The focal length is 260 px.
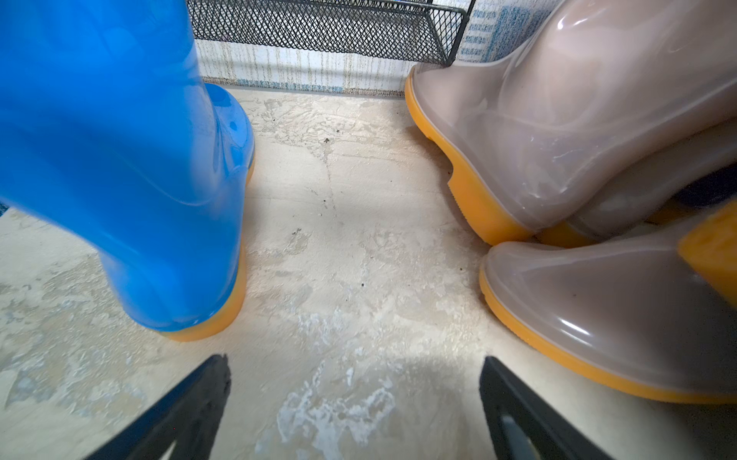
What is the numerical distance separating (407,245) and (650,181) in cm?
15.9

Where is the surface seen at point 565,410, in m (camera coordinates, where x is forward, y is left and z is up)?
(0.156, -0.128, -0.107)

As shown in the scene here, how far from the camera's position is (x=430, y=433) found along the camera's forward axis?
0.474 ft

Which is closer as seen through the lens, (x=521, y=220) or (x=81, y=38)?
(x=81, y=38)

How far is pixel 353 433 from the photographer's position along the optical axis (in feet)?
0.462

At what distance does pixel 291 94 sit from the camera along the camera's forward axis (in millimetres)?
348

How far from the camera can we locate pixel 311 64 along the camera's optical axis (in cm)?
33.3

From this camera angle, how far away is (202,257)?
0.407ft

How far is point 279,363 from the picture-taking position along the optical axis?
15.7 cm

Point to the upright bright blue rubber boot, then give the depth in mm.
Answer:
(119,159), 76 mm

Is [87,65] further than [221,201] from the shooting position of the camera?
No

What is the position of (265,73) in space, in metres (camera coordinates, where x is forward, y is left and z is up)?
(0.340, 0.120, 0.185)

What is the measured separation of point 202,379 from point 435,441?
13.0cm

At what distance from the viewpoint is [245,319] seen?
171 mm

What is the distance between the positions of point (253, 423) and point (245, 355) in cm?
3.4

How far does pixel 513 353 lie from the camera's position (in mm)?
174

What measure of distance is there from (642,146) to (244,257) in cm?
25.9
